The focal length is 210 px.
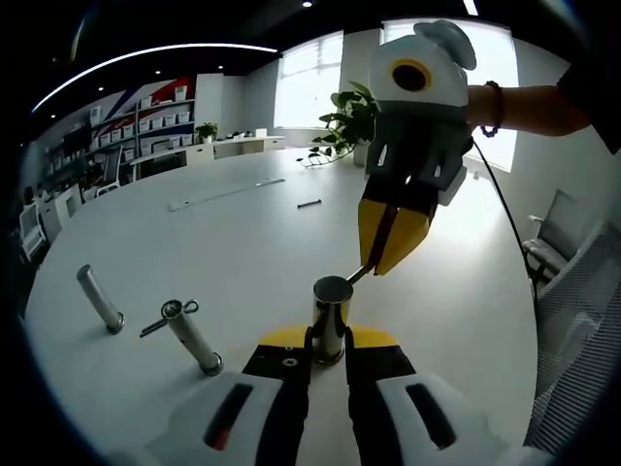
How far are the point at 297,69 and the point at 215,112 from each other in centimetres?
245.0

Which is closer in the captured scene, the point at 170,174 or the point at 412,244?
the point at 412,244

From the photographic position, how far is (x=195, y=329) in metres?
0.09

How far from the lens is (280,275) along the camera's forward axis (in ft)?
0.66

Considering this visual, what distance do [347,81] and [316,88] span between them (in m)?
0.77

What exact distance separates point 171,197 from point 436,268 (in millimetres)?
552

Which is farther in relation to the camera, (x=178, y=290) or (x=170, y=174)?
(x=170, y=174)

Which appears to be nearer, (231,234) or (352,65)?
(231,234)

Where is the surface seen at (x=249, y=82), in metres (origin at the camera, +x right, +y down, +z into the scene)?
(-1.945, -4.023, 3.964)

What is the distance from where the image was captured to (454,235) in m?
0.31

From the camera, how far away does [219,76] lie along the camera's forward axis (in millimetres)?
3551

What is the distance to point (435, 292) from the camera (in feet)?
0.62

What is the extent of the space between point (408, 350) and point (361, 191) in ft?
1.27

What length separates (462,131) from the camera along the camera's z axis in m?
0.11

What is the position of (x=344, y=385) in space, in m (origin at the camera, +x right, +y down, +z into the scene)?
(0.013, 0.097, 0.108)

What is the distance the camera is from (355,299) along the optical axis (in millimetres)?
180

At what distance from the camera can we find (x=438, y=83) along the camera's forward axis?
0.09 meters

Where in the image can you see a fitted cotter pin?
(155,326)
